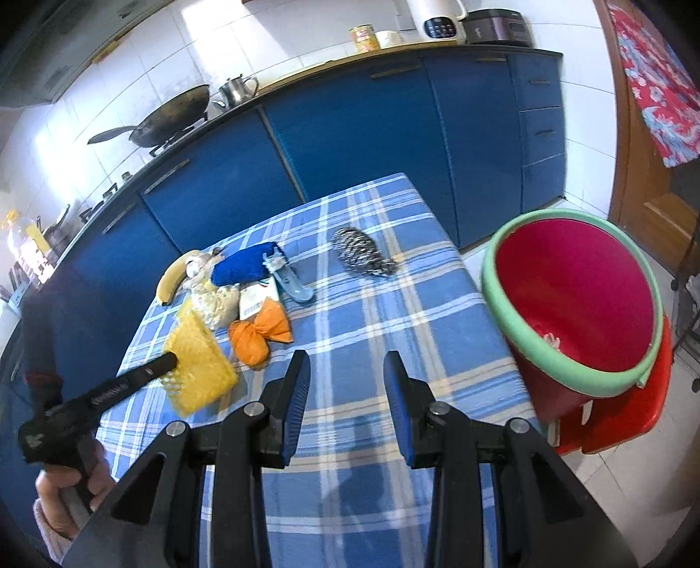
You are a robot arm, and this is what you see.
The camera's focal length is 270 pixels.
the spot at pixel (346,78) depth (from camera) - 20.5 inches.
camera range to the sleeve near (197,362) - 8.4 inches.
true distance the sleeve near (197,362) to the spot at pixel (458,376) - 8.7 inches.
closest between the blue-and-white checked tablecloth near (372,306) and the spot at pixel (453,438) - The spot at pixel (453,438).
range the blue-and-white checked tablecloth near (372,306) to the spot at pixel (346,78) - 23.9 inches.
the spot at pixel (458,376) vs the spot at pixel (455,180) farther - The spot at pixel (455,180).
